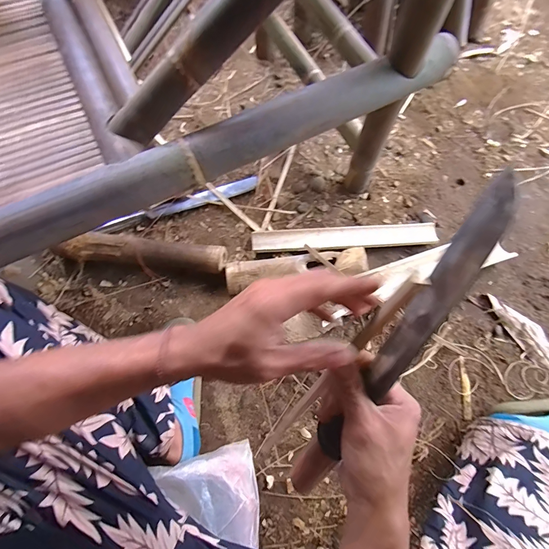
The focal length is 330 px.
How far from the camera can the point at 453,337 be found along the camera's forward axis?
72.5 centimetres

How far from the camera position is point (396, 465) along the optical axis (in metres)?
0.249

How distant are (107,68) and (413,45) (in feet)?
1.486

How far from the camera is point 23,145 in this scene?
0.480 meters

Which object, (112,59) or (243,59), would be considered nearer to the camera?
(112,59)

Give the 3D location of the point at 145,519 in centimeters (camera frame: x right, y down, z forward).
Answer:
(-15.1, 28.7, 38.3)

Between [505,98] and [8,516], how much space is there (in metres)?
1.370

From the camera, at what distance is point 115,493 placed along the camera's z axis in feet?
1.259

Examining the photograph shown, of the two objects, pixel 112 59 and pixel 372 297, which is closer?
pixel 372 297

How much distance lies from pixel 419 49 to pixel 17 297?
0.661 m

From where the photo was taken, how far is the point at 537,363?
70.1 centimetres

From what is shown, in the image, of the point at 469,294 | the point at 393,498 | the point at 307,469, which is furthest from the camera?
the point at 469,294

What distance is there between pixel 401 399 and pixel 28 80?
696 millimetres

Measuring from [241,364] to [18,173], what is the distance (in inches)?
18.18

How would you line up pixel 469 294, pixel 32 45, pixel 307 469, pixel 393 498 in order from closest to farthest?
1. pixel 393 498
2. pixel 307 469
3. pixel 32 45
4. pixel 469 294

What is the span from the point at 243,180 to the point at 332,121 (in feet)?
1.250

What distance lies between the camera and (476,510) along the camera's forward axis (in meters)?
0.496

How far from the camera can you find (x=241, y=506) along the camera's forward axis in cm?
51.6

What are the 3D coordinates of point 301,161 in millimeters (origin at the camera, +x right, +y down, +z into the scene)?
(71, -295, 849)

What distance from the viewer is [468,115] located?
92.4 cm

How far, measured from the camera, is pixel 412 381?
0.691 metres

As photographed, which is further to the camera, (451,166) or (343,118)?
(451,166)

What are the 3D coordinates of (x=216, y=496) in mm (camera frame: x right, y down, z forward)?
(-92, 351, 516)
